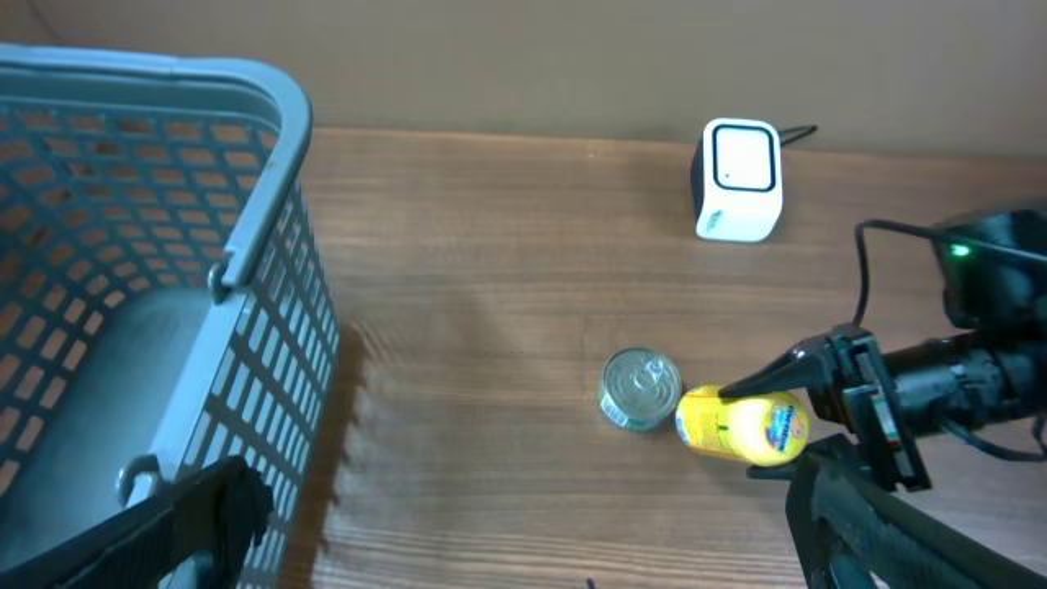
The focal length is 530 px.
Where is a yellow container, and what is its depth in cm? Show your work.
Position in the image: (750, 431)
Opposite edges: (677, 420), (809, 433)
Size in pixels = √((809 − 677)² + (433 − 420)²) = 133 px
Real size ≈ 9.9 cm
Distance from the camera = focal length × real size ÷ size in pixels = 530 × 9.9 ÷ 133 = 39.5 cm
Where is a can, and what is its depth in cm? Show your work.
Position in the image: (642, 386)
Opposite edges: (641, 349), (641, 431)
Size in pixels = 431 − 349 = 82 px
Real size ≈ 7.8 cm
Distance from the camera = focal length × real size ÷ size in pixels = 530 × 7.8 ÷ 82 = 50.4 cm
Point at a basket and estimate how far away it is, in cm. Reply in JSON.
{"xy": [169, 324], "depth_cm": 52.2}
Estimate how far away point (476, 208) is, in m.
0.652
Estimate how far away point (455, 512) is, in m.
0.467
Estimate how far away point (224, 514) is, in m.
0.086
